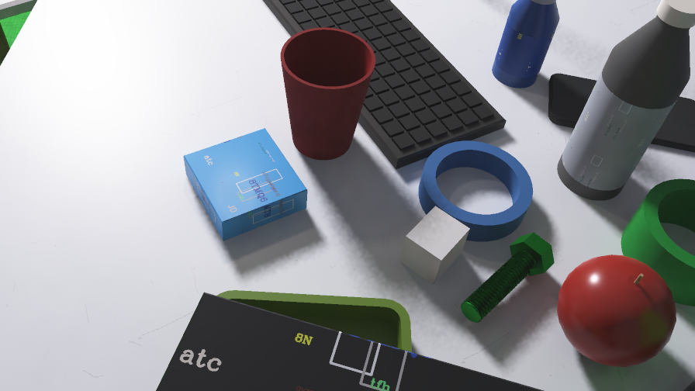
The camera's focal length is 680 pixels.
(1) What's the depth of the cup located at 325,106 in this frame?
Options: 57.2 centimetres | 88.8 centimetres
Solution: 57.2 centimetres
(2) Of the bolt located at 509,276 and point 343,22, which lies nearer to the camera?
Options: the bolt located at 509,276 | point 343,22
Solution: the bolt located at 509,276
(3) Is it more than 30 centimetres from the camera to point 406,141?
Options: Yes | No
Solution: Yes
